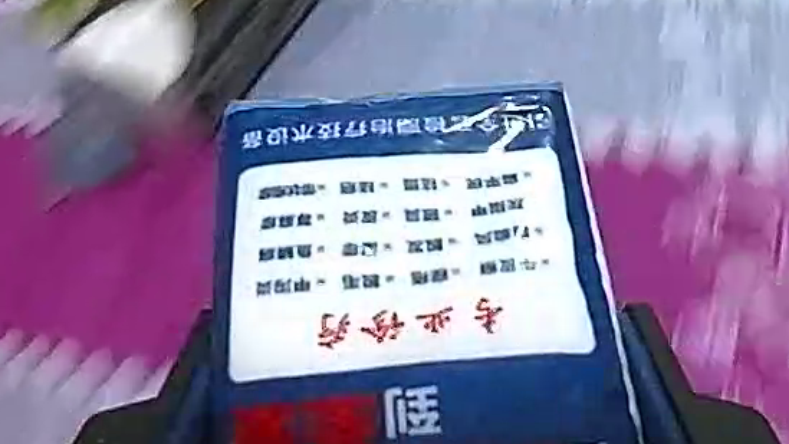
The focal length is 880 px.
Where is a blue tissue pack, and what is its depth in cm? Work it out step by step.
Pixel: (416, 336)
Opposite edges: (215, 349), (613, 311)
Span in the image = sqrt((613 - 215)^2 + (349 - 311)^2) = 400 px
Real span: about 4.7 cm
Depth = focal length * real span / span in the image = 880 * 4.7 / 400 = 10.3 cm
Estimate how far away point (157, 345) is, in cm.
17.0
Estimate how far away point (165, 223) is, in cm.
19.0
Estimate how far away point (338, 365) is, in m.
0.096
